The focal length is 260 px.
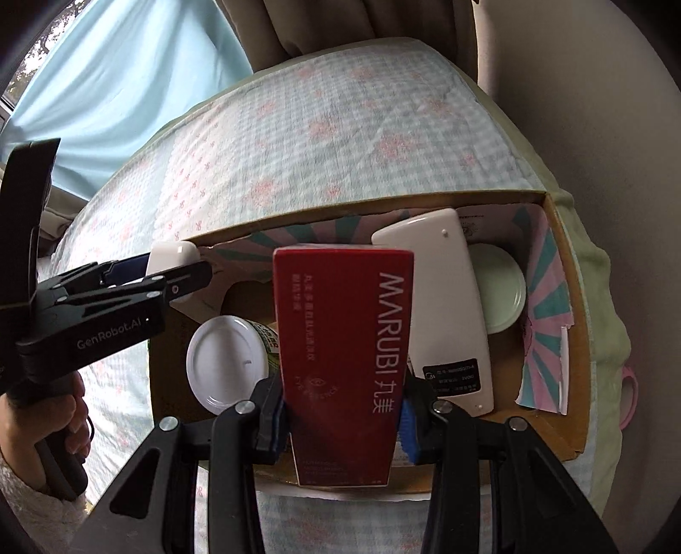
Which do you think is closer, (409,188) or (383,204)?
(383,204)

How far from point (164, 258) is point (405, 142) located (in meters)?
0.28

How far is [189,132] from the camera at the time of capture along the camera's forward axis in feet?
1.37

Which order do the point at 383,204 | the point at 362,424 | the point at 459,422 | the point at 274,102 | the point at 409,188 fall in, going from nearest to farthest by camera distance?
the point at 459,422 < the point at 362,424 < the point at 383,204 < the point at 409,188 < the point at 274,102

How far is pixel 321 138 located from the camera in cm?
30.5

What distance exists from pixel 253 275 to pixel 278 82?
1.360ft

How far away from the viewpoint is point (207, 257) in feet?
0.68

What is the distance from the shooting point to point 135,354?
0.32m

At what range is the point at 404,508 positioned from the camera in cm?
17.5

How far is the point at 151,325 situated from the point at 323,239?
5.03 inches

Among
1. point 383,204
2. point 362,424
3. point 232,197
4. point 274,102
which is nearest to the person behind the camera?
point 362,424

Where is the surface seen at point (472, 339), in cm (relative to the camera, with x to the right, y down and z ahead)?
(8.5, 3.1, 15.3)

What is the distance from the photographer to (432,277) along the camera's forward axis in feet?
0.50

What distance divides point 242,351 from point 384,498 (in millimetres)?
123

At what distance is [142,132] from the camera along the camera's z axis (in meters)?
0.63

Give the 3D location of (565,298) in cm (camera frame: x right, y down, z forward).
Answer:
(13.4, 0.4, 11.3)

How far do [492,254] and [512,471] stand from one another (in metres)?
0.16

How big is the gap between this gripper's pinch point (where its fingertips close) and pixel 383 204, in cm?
9.5

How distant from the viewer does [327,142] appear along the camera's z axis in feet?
0.99

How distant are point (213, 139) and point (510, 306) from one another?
512 millimetres

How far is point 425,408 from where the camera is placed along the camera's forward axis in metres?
0.08

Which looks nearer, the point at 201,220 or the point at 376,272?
the point at 376,272

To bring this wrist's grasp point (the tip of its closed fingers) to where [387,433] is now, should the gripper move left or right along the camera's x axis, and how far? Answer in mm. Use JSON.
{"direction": "right", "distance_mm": 17}

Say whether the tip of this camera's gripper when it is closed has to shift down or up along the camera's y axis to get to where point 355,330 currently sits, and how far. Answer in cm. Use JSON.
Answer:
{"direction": "up", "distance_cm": 2.4}

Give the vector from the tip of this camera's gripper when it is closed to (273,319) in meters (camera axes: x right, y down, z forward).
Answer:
(-0.069, -0.008, 0.128)

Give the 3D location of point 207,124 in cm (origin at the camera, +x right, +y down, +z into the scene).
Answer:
(-27.2, -34.3, 40.4)
